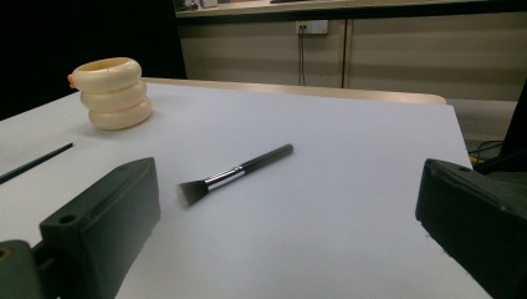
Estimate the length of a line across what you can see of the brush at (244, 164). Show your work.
Actual span ~ 14.0 cm
Opposite edges: (179, 197), (285, 144)
Span in the image = sqrt((285 - 179)**2 + (197 - 144)**2) = 119 px
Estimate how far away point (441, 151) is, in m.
0.312
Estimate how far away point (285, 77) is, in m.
1.631
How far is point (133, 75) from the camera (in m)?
0.427
